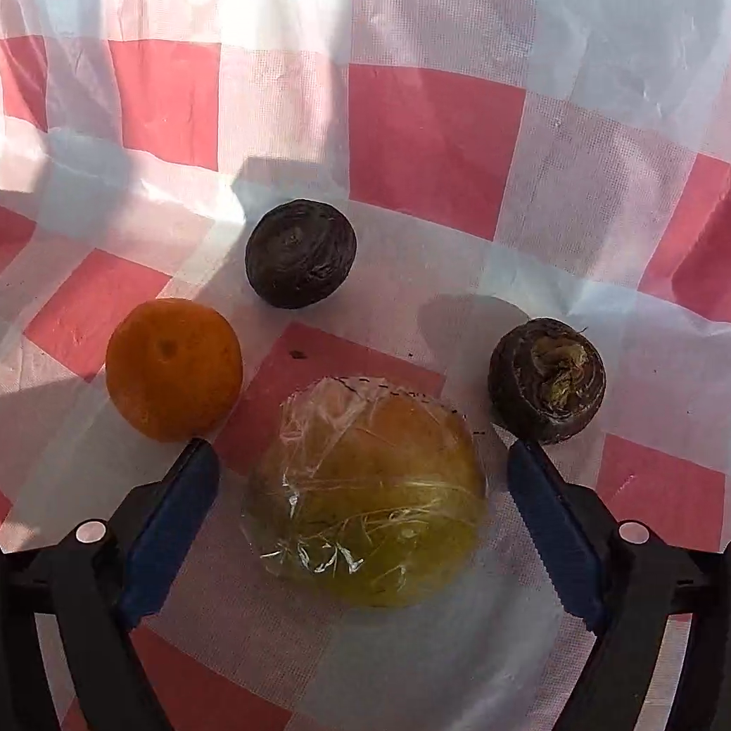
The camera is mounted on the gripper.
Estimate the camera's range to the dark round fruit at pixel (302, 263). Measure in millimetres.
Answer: 135 millimetres or so.
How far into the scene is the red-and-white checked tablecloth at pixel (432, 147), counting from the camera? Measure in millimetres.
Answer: 131 millimetres from the camera.
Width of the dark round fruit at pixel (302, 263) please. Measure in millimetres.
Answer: Maybe 39 millimetres.
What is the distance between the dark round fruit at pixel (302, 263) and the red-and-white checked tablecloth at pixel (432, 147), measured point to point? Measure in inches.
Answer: roughly 2.2 inches
